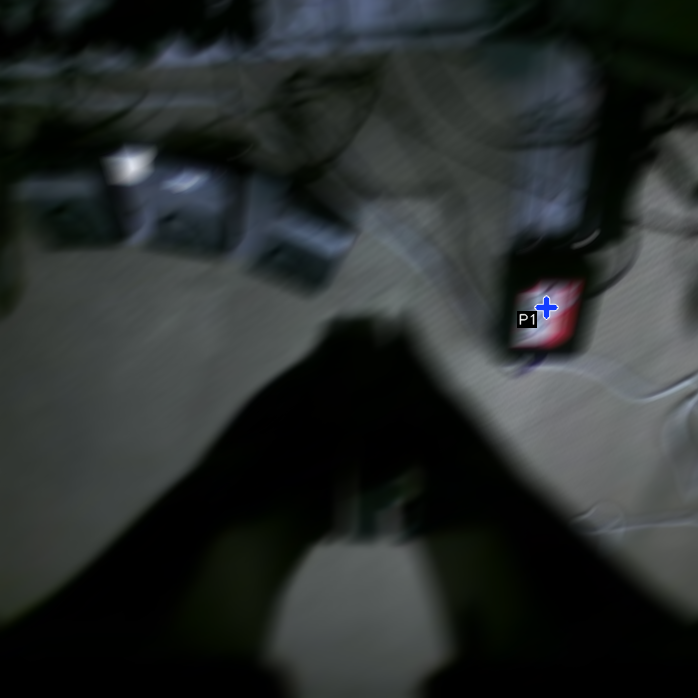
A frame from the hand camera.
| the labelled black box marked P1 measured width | 0.102 m |
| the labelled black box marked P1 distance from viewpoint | 0.576 m |
